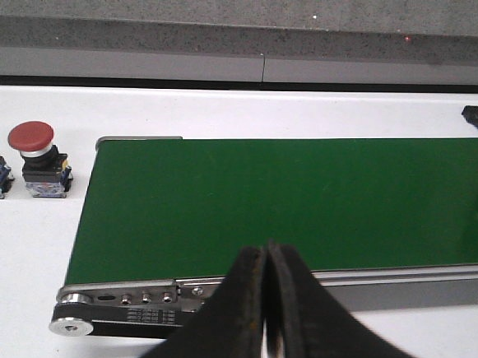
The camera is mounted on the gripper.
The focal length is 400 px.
Do we move right or left to line up with the red button? left
How far forward until the jaws are level with the red button, in mm? Roughly is fine. 268 mm
